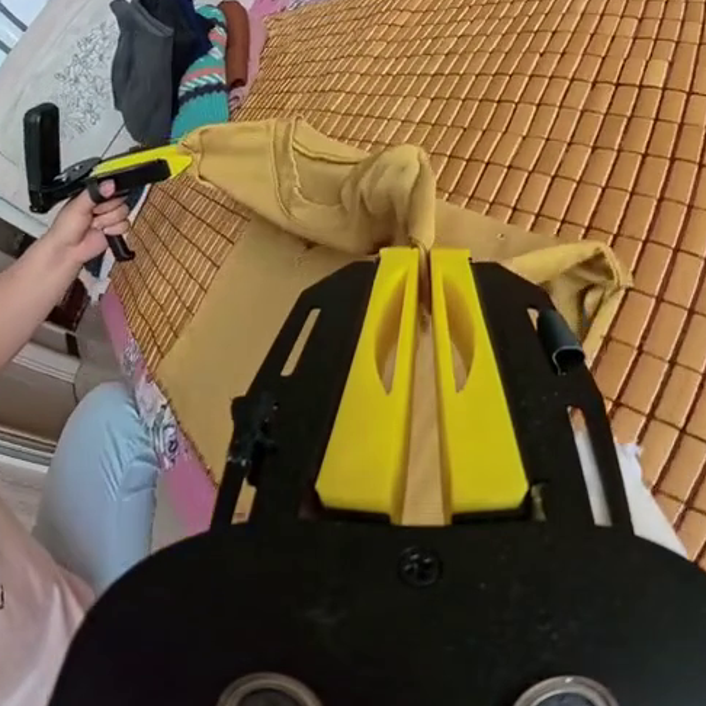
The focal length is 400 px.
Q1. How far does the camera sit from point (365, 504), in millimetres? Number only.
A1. 66

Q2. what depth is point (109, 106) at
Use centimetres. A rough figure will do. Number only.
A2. 94

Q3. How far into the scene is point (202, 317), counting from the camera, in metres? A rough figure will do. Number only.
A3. 0.54

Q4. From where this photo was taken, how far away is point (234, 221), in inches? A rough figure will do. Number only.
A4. 22

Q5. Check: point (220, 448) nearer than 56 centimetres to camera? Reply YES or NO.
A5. YES

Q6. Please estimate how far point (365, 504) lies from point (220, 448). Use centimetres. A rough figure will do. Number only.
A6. 41

